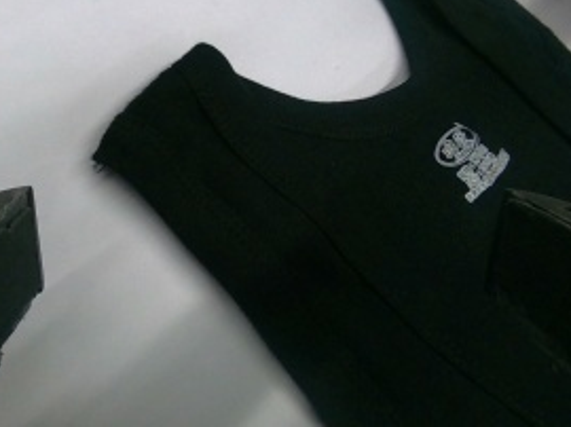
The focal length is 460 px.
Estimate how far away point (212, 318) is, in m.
0.119
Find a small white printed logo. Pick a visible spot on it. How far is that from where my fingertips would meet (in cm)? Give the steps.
Where the fingertips would meet: at (261, 204), depth ≈ 11.4 cm
Small white printed logo: at (472, 159), depth ≈ 16.5 cm
Forward = object depth − fingertip depth = 16.5 − 11.4 = 5.1 cm
Right of the fingertips ≈ 8.1 cm
Down from the fingertips ≈ -1.3 cm
Distance = √(forward² + right² + down²) = √(5.1² + 8.1² + (-1.3)²) = 9.7 cm
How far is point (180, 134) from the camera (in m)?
0.140
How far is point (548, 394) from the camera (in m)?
0.129
